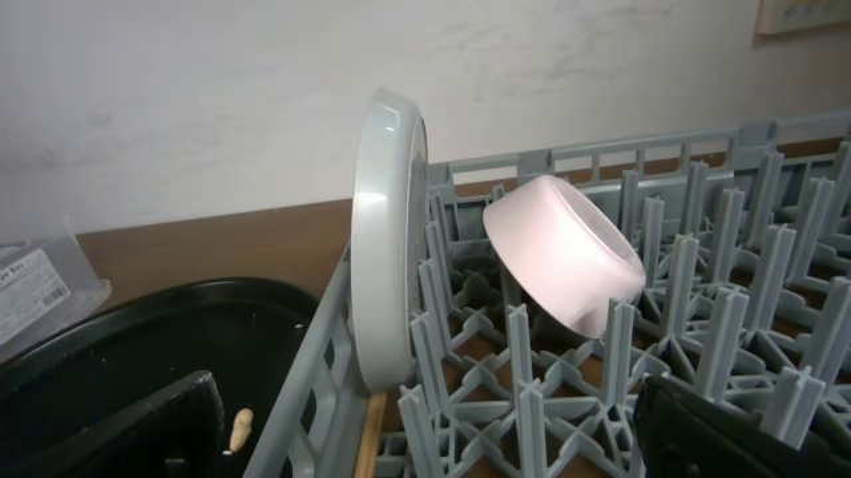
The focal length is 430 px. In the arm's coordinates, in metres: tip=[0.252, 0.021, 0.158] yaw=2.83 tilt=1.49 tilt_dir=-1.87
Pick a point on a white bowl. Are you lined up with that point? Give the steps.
White bowl: pixel (572, 260)
Where the gripper would land if lowered straight down: below the picture
Gap right in the picture ~ 0.076 m
Gap up in the picture ~ 0.151 m
Picture right, in the arm's axes = (cos(yaw), sin(yaw)) = (cos(2.83), sin(2.83)) = (-0.952, 0.307)
Picture up, in the arm's axes = (-sin(yaw), cos(yaw)) = (-0.307, -0.952)
Move = gap right * picture right + gap up * picture up = 0.076 * (-0.952, 0.307) + 0.151 * (-0.307, -0.952) = (-0.119, -0.120) m
Target = tip + move = (0.252, 0.021) + (-0.119, -0.120) = (0.133, -0.099) m
Distance to move = sqrt((-0.119)**2 + (-0.120)**2) = 0.169 m
Lined up (within 0.02 m)? 0.169 >= 0.02, so no
